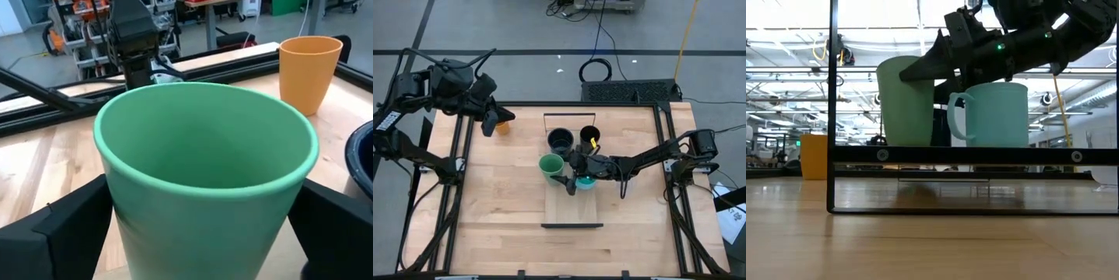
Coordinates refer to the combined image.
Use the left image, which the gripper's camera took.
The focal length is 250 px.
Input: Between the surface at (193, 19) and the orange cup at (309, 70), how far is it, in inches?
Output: about 152.1in
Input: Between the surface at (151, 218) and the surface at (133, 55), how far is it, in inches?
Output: about 16.5in
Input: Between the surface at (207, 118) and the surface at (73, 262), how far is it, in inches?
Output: about 3.3in
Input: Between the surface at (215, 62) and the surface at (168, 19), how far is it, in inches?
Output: about 58.5in
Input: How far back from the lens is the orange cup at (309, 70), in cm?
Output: about 34.4cm
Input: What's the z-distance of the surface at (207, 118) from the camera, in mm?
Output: about 127mm
